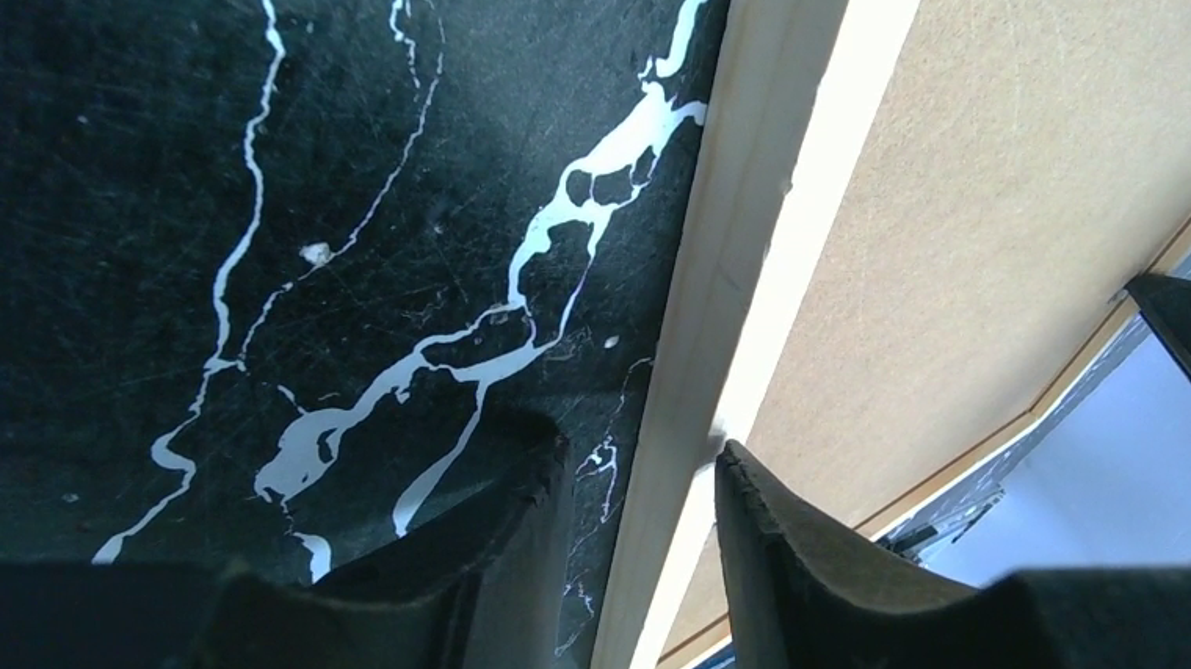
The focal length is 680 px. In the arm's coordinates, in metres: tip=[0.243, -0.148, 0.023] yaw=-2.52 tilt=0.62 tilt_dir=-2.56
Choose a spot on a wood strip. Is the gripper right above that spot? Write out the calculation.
Wood strip: at (814, 36)
Where the gripper would land: (615, 412)
Offset right in the picture ≈ 0.023 m
Offset up in the picture ≈ 0.087 m
Picture right, in the arm's axes = (cos(yaw), sin(yaw)) = (cos(-2.52), sin(-2.52)) = (-0.813, -0.582)
Picture up, in the arm's axes = (-sin(yaw), cos(yaw)) = (0.582, -0.813)
Move = offset right × picture right + offset up × picture up = 0.023 × (-0.813, -0.582) + 0.087 × (0.582, -0.813) = (0.032, -0.084) m
New position = tip + move = (0.243, -0.148) + (0.032, -0.084) = (0.275, -0.232) m
Distance to move = √(0.032² + (-0.084)²) = 0.090 m
Lined up (within 0.02 m)? 0.090 ≥ 0.02, so no
